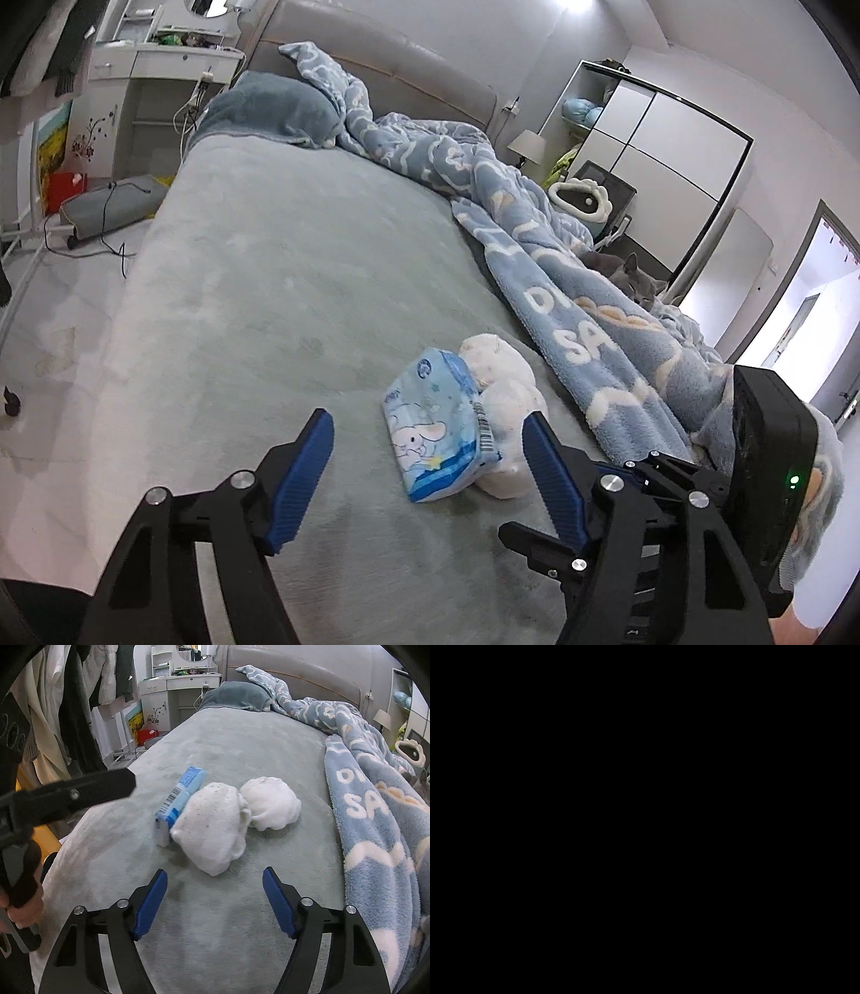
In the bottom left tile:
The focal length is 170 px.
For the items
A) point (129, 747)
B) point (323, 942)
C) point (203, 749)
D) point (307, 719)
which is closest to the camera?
point (323, 942)

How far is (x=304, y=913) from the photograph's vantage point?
0.064m

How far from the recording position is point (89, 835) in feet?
0.540

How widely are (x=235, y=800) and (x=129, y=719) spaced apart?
160.5 centimetres

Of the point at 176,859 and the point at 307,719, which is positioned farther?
the point at 307,719

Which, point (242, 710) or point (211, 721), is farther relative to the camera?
point (242, 710)

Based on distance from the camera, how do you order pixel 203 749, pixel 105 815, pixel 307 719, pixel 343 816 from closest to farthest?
1. pixel 343 816
2. pixel 105 815
3. pixel 203 749
4. pixel 307 719

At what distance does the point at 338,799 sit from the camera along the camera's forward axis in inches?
7.02

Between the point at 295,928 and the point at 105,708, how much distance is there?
136.5 cm

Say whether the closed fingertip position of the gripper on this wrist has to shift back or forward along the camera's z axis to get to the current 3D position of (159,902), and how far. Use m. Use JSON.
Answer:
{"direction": "back", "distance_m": 0.038}

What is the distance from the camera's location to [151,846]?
157 mm

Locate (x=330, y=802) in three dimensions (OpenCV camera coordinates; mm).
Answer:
(182, -36, 210)

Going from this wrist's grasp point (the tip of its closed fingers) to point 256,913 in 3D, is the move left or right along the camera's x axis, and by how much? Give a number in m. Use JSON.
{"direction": "right", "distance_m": 0.033}

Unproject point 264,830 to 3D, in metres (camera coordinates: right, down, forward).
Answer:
(0.053, 0.005, 0.173)

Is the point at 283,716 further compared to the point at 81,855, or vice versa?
the point at 283,716

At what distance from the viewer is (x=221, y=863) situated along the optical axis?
11.6 cm

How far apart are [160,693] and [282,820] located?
1673mm

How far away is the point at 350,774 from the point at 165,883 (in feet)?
0.998

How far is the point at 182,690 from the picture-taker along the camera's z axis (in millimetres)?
1240

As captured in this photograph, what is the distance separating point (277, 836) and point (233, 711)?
69.9cm

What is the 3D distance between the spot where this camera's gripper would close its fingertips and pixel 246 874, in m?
0.030

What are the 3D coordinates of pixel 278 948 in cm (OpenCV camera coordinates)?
(5.0, 9.7, 9.5)

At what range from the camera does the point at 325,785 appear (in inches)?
9.49

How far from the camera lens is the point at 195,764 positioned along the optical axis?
265 millimetres

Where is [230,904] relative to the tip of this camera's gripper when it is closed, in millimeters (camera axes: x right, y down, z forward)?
(12, 27, -7)

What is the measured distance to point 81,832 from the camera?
0.168 m

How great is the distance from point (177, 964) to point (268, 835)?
15.0 cm
